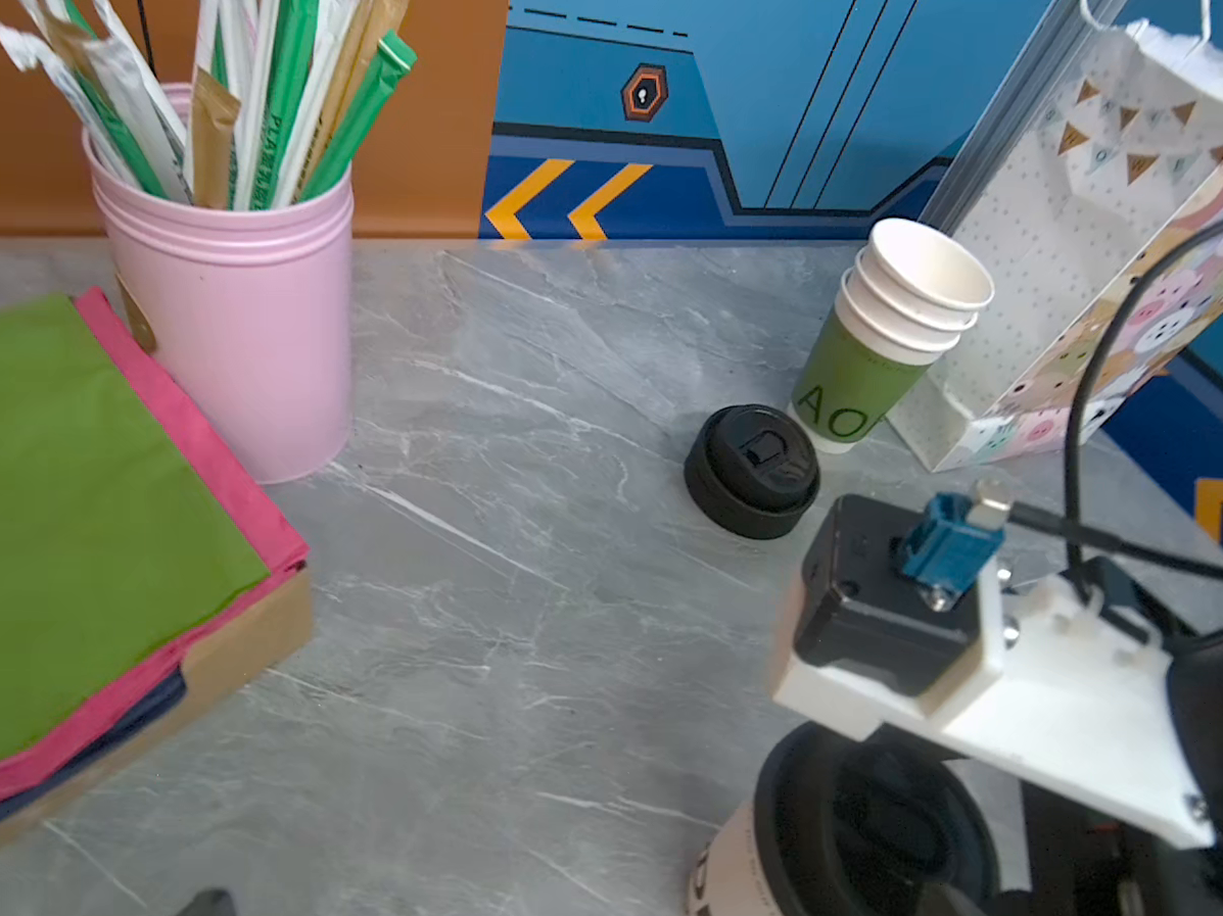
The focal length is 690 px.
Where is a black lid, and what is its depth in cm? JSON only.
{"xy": [750, 464], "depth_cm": 44.3}
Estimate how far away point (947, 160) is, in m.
0.805
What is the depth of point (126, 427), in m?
0.328
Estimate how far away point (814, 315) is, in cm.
66.6
